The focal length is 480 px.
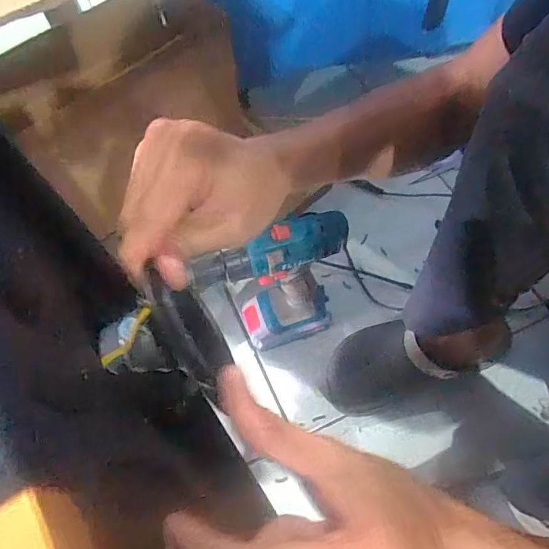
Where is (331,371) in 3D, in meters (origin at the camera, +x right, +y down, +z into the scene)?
(0.075, 0.128, 0.627)

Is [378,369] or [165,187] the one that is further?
[378,369]

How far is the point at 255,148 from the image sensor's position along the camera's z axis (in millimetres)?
261

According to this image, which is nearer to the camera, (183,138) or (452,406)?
(183,138)

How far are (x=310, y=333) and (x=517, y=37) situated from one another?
418 millimetres

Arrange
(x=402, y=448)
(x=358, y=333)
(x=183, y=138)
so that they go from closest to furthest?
1. (x=183, y=138)
2. (x=402, y=448)
3. (x=358, y=333)

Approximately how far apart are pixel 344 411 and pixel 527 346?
255 millimetres

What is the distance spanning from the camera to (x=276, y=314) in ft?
2.019

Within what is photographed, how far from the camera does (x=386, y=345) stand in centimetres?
63.7

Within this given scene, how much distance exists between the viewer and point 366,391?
0.615 m

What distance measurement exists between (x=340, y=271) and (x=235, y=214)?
46.8cm

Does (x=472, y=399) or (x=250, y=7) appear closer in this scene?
(x=472, y=399)

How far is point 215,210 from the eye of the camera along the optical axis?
242mm

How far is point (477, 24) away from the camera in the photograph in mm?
718

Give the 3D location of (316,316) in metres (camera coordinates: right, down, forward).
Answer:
(0.055, 0.055, 0.627)

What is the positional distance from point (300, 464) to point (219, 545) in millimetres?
42

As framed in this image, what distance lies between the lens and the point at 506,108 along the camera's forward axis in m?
0.385

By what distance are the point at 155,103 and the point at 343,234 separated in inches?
11.53

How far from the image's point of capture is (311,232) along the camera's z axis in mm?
501

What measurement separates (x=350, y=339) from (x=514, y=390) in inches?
8.32

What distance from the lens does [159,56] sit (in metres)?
0.555

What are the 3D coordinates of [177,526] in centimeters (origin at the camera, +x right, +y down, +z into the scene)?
(-3.6, 9.2, 17.4)

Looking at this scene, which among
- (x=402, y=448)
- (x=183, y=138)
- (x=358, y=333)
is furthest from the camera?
(x=358, y=333)
